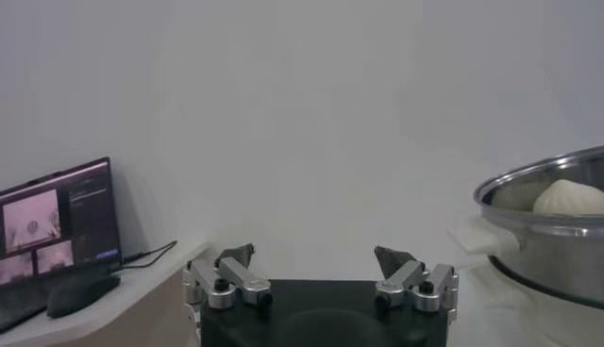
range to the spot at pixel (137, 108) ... 73.8 cm
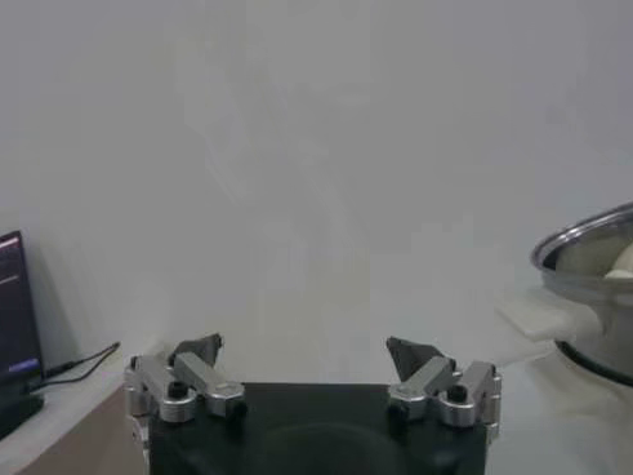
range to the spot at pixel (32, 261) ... 71.8 cm
